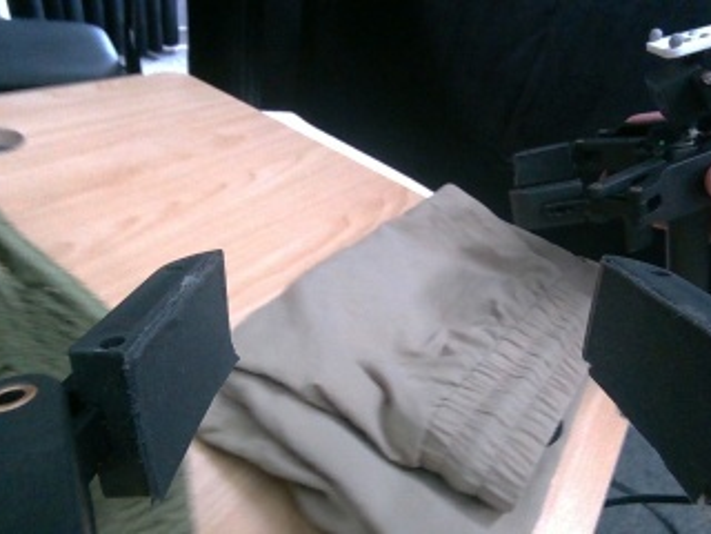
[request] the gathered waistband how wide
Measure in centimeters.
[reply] 4.8 centimeters.
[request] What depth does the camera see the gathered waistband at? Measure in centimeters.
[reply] 24.7 centimeters.
